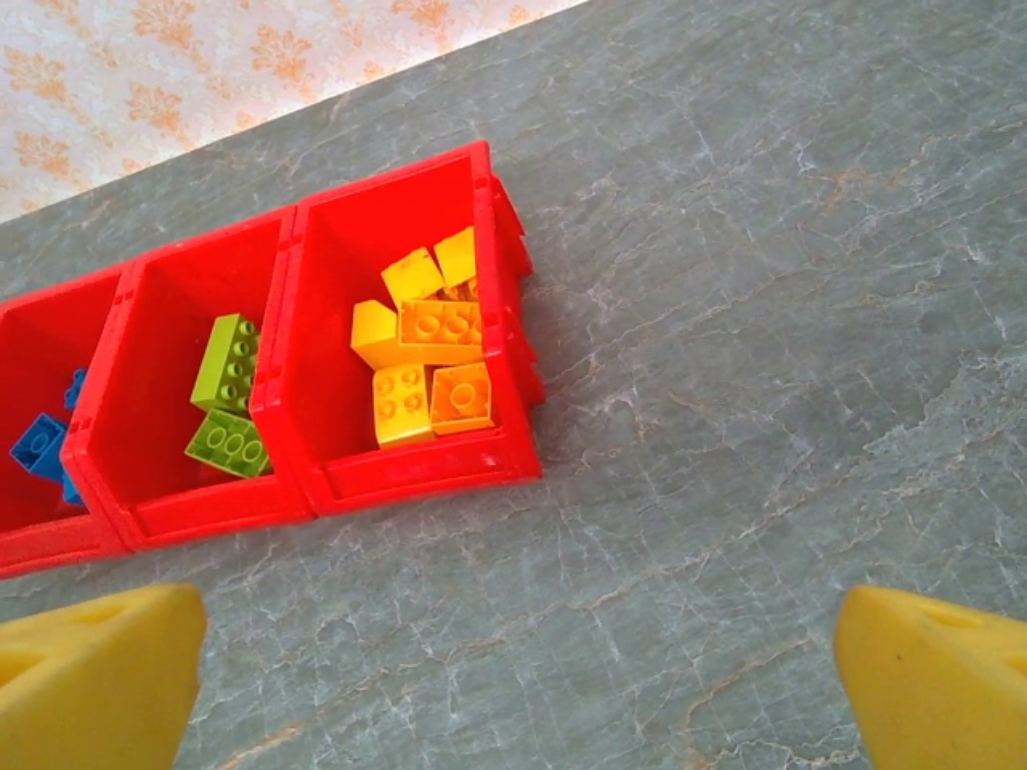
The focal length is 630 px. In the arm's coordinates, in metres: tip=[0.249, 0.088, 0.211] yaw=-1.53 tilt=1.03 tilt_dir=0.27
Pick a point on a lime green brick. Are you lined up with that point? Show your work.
Lime green brick: pixel (222, 385)
Spot straight below the gripper: (693, 699)
Offset right in the image ≈ -0.253 m
Offset up in the image ≈ 0.174 m
Image right, in the arm's axes = (cos(yaw), sin(yaw)) = (cos(-1.53), sin(-1.53)) = (0.041, -0.999)
Image up, in the arm's axes = (-sin(yaw), cos(yaw)) = (0.999, 0.041)
Move = offset right * image right + offset up * image up = -0.253 * (0.041, -0.999) + 0.174 * (0.999, 0.041) = (0.163, 0.260) m
New position = tip + move = (0.249, 0.088) + (0.163, 0.260) = (0.412, 0.348) m
Length of the move = sqrt(0.163^2 + 0.260^2) = 0.307 m
Lined up (within 0.02 m)? 0.307 >= 0.02, so no
